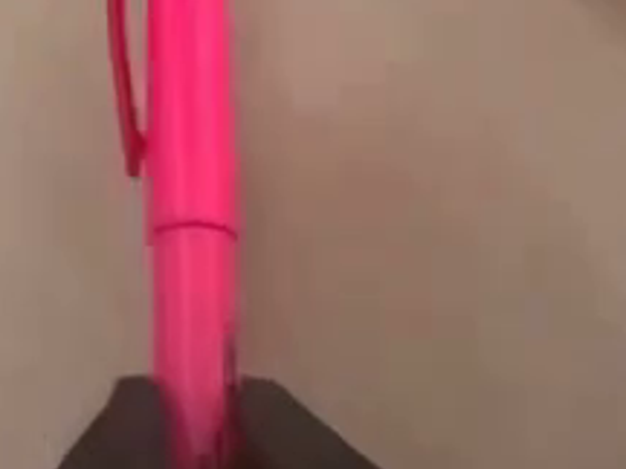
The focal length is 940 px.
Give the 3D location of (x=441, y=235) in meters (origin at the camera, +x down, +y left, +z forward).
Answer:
(0.000, -0.017, 0.136)

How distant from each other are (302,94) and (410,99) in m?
0.015

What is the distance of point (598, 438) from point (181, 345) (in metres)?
0.056

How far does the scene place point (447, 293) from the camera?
133 millimetres

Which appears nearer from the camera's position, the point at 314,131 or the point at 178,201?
the point at 178,201

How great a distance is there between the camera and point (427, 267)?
0.441ft

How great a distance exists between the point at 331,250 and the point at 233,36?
0.038 m

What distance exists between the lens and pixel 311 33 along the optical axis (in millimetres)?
148

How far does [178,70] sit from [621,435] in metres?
0.071

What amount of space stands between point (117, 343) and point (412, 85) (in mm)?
57

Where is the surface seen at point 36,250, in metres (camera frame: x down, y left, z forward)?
(0.002, 0.041, 0.134)

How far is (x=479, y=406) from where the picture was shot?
0.419ft

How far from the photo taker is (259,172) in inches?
5.48

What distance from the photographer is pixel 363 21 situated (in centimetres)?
14.8

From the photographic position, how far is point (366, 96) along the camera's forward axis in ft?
0.472

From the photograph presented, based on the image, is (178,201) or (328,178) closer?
(178,201)

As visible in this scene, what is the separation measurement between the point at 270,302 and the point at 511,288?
0.032 m

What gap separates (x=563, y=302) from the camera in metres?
0.133

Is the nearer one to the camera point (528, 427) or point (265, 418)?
point (265, 418)

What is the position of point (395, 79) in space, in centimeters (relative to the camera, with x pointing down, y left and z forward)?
(-2.3, -1.1, 14.5)

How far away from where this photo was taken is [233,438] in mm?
89
